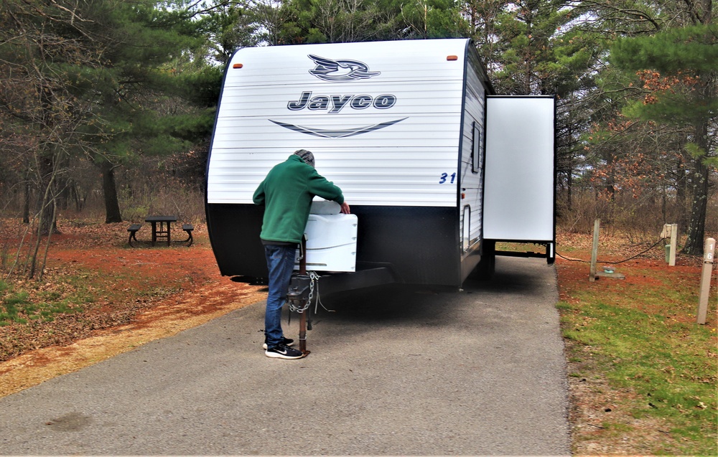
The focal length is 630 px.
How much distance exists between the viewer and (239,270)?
7.00 m

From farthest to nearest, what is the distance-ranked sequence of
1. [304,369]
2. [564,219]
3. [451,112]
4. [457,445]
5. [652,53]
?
[564,219] → [652,53] → [451,112] → [304,369] → [457,445]

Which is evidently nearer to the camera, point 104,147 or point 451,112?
point 451,112

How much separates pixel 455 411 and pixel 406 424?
443 mm

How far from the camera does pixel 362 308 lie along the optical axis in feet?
26.9

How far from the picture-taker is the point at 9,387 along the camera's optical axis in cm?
489

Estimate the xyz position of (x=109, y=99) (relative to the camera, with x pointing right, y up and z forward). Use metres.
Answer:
(-7.01, 3.63, 17.58)

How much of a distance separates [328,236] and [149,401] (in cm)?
234

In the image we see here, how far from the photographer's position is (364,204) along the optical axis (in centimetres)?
654

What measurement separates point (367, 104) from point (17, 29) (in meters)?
7.66

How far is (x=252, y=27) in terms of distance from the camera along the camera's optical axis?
2634 cm

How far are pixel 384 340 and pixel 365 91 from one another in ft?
8.67

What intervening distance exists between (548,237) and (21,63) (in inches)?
386

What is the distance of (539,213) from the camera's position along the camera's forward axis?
9.10 meters

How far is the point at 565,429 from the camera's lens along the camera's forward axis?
4.05m

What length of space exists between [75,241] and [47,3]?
24.8ft

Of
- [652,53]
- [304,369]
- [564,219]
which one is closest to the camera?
[304,369]

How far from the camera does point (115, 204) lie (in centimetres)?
2323

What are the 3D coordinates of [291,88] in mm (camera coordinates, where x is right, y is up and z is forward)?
(-751, 1549, 6918)

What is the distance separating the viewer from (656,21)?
50.4 feet

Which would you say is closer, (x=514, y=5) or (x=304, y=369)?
(x=304, y=369)

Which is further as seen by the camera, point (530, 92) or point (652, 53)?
point (530, 92)

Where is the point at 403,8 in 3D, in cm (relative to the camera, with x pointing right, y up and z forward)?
(183, 899, 2550)
